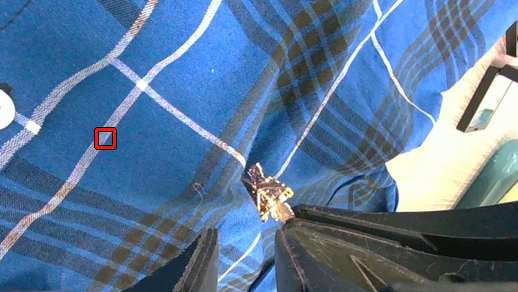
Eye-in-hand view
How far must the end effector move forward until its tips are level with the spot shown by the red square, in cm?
1.2 centimeters.
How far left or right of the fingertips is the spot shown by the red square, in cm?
Left by 5.0 centimeters.
